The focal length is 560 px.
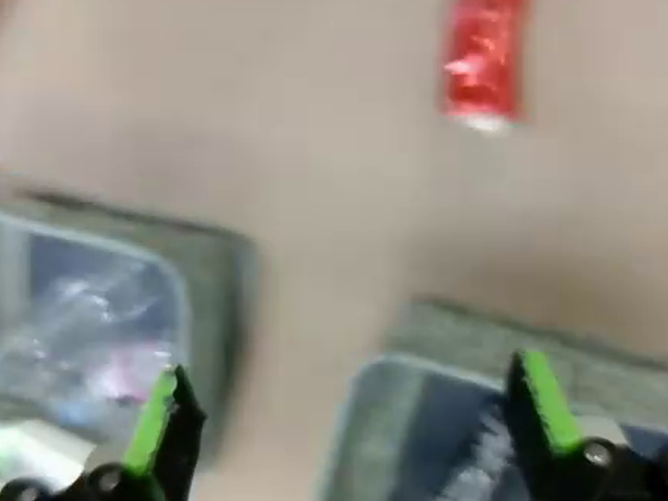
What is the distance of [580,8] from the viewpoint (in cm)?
35.4

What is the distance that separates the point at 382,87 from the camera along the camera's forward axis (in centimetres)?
40.7

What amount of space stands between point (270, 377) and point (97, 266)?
195mm

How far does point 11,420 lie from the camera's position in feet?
1.559

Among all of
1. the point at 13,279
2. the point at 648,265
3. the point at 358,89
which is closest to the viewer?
the point at 648,265

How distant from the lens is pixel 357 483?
42.7 cm

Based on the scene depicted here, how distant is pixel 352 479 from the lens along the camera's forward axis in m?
0.422

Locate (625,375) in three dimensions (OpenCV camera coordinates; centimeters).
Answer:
(19.2, 8.3, 33.4)

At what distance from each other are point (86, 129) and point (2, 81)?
0.497 ft

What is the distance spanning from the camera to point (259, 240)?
45.1 cm

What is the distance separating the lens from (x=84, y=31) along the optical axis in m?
0.489

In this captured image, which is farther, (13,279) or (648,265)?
(13,279)

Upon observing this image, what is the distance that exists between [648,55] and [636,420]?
24.9 cm

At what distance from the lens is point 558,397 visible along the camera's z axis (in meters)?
0.125

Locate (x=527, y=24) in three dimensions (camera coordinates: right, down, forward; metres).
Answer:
(0.139, -0.162, 0.368)

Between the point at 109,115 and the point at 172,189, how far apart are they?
0.099m

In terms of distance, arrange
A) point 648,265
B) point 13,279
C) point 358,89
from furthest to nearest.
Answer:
point 13,279
point 358,89
point 648,265

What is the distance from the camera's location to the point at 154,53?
46.4 centimetres

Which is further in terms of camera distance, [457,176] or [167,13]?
[167,13]

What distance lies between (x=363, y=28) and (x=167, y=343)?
0.312 meters

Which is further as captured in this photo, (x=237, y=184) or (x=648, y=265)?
(x=237, y=184)

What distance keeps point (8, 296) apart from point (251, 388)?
28.0cm

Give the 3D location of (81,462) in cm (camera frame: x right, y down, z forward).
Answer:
(-22.2, 18.8, 44.3)
